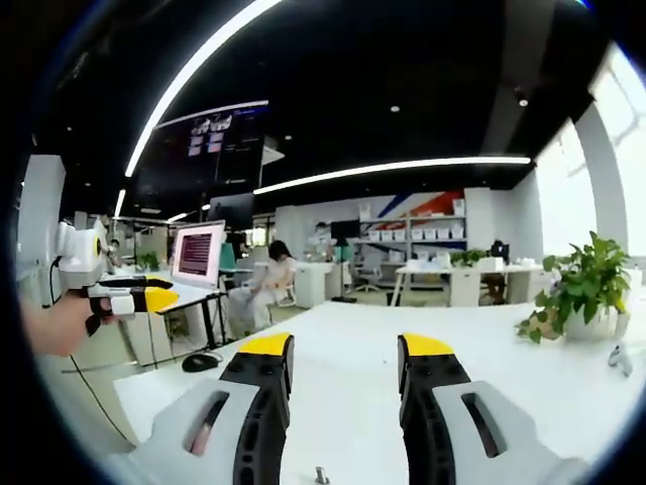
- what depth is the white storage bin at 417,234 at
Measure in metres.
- 5.21 metres
